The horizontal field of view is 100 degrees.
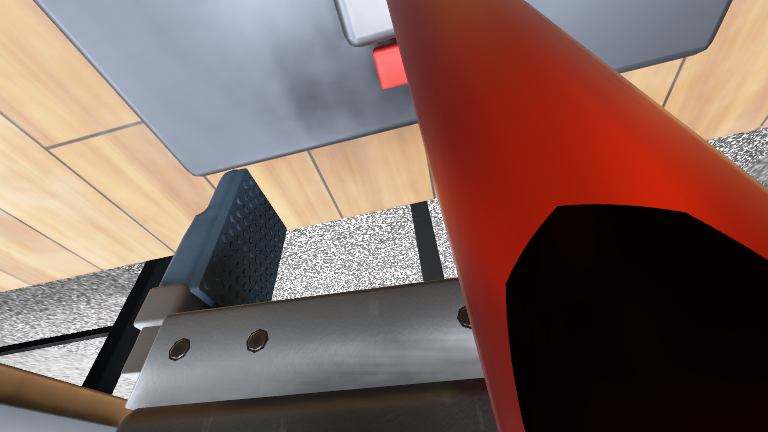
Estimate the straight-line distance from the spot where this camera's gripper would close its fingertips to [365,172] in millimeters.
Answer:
143

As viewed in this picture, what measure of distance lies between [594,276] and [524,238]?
0.020m

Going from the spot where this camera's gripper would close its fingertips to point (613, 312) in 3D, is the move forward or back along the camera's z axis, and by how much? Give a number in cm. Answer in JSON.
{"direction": "back", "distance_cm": 10.0}

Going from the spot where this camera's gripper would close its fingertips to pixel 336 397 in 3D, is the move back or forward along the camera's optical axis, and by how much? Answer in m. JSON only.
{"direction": "back", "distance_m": 0.075}

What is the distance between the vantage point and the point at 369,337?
0.204 ft

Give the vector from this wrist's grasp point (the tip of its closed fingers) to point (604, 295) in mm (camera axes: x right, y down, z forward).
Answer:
(23, 21, -99)

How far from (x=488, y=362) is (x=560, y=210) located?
1.04 inches

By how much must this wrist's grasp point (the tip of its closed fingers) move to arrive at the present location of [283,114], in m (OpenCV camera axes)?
(-0.056, -0.044, 0.054)

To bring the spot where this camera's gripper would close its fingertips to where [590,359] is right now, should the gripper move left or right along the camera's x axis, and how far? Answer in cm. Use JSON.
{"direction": "right", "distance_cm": 2.0}

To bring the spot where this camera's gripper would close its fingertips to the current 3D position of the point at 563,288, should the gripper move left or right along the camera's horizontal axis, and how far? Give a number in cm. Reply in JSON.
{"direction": "right", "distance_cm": 2.1}

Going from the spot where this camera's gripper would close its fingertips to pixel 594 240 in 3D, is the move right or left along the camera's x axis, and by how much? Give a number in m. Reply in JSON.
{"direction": "right", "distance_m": 0.024}

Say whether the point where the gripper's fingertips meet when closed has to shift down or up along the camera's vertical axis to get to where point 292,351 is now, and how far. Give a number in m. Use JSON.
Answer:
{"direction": "down", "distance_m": 0.040}

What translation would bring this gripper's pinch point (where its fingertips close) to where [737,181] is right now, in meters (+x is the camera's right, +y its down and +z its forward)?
(0.019, 0.012, -0.115)

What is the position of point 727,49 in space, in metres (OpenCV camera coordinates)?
(0.229, -0.111, 0.215)

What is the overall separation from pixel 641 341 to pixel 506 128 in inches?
0.88

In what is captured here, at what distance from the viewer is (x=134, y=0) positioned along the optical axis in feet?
0.460

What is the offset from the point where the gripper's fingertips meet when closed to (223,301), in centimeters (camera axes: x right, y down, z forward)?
(-4.6, 4.0, -3.3)

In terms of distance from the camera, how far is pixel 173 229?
1.005 ft

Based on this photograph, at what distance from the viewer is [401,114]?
0.622 ft

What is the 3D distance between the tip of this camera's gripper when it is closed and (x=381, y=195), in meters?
0.162
